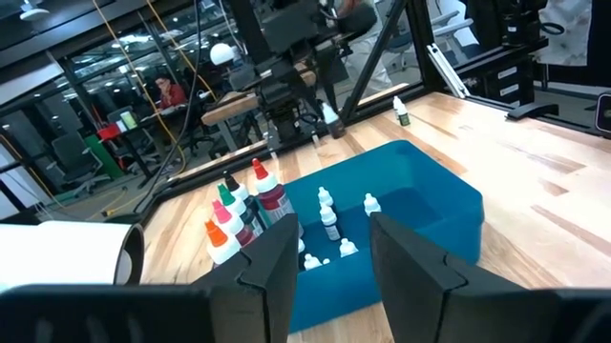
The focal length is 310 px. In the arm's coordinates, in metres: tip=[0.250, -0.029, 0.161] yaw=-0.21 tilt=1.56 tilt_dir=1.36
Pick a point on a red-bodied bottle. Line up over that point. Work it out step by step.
Red-bodied bottle: pixel (277, 205)
Going straight down, the gripper lands: below the picture
Offset right in the picture ≈ -0.086 m
Offset up in the picture ≈ 0.255 m
Picture right, in the arm's axes = (cos(yaw), sin(yaw)) = (cos(-0.21), sin(-0.21)) = (0.978, -0.208)
Picture up, in the arm's axes = (-sin(yaw), cos(yaw)) = (0.208, 0.978)
Move = offset right × picture right + offset up × picture up = -0.086 × (0.978, -0.208) + 0.255 × (0.208, 0.978) = (-0.031, 0.267) m
New position = tip + move = (0.250, -0.029) + (-0.031, 0.267) = (0.219, 0.238) m
Distance to move = √((-0.031)² + 0.267²) = 0.269 m
Lined up before moving (within 0.02 m)? 0.269 ≥ 0.02, so no
